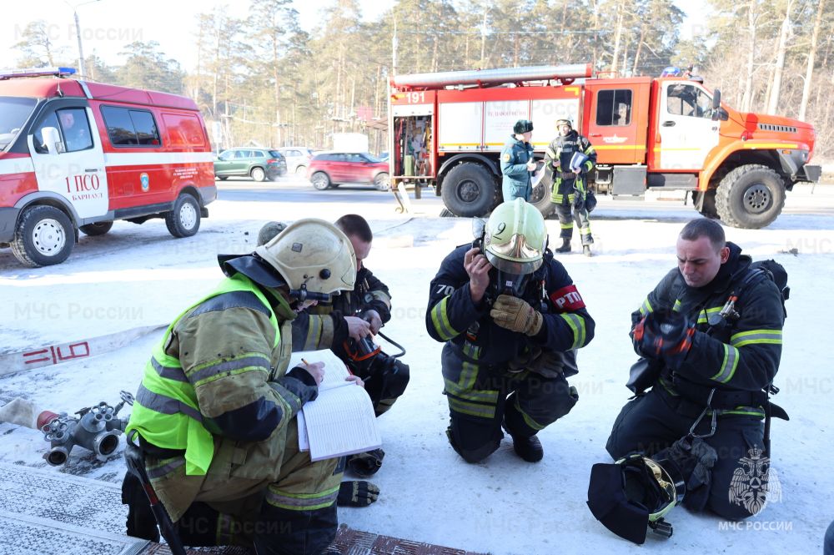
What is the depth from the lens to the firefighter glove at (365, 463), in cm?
277.1
